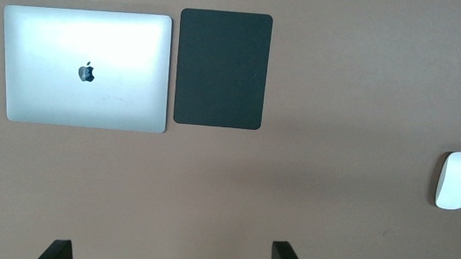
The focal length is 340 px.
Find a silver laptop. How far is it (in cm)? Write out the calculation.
Position in the image: (84, 68)
Endpoints: (5, 63), (168, 74)
Size in pixels = √((168 - 5)² + (74 - 63)²) = 163 px
Real size ≈ 30.6 cm
Distance from the camera = focal length × real size / size in pixels = 340 × 30.6 / 163 = 63.8 cm
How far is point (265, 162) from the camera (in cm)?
64.7
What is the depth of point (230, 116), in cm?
63.1
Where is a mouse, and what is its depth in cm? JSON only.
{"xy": [453, 188], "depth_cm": 62.3}
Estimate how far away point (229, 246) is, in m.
0.681
